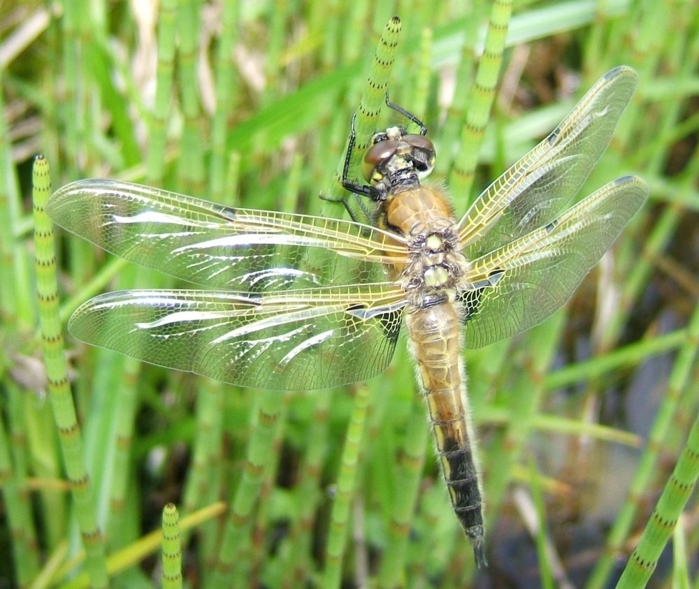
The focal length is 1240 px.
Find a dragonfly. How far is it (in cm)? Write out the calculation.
Pixel: (361, 272)
Edge pixels: (72, 318), (638, 209)
Size in pixels = √((638 − 72)² + (318 − 209)²) = 576 px
Physical size ≈ 5.6 cm
Distance = focal length × physical size ÷ size in pixels = 1240 × 5.6 ÷ 576 = 12.1 cm
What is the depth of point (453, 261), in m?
0.122
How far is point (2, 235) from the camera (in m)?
0.132
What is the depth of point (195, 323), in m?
0.115
